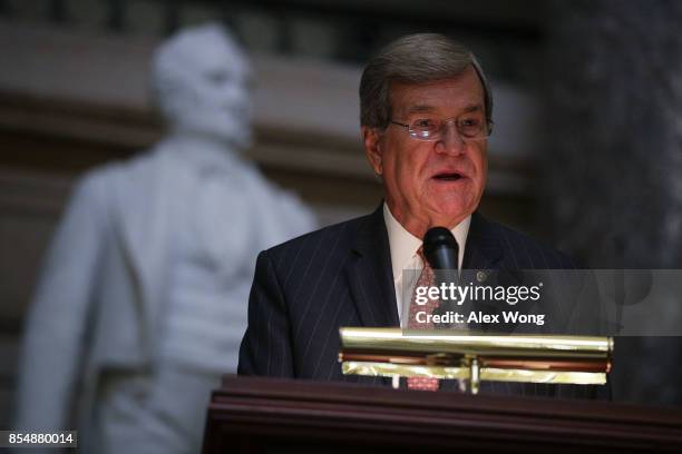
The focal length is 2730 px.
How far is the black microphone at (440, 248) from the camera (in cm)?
401.6
